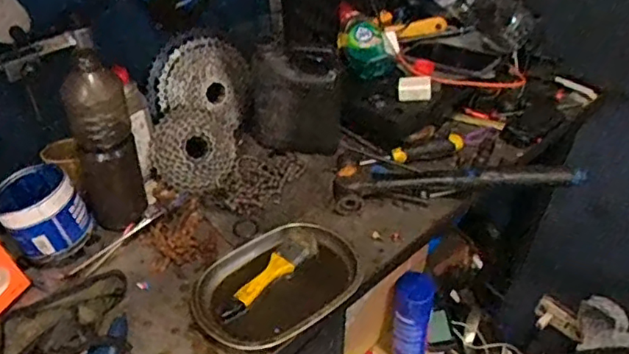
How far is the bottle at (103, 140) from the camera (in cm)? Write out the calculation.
Edge pixels: (83, 48), (123, 230)
Actual size: about 24.4 cm
Size in pixels = sqrt((123 - 83)^2 + (230 - 48)^2) = 186 px
Focal length: about 580 px
Distance from the camera = focal length * actual size / size in pixels = 580 * 24.4 / 186 = 76.1 cm
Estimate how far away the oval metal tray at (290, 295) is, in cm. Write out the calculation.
Edge pixels: (199, 332), (346, 241)
Actual size: about 21.8 cm
Size in pixels = sqrt((346 - 199)^2 + (332 - 241)^2) = 173 px
Distance from the camera = focal length * actual size / size in pixels = 580 * 21.8 / 173 = 73.1 cm
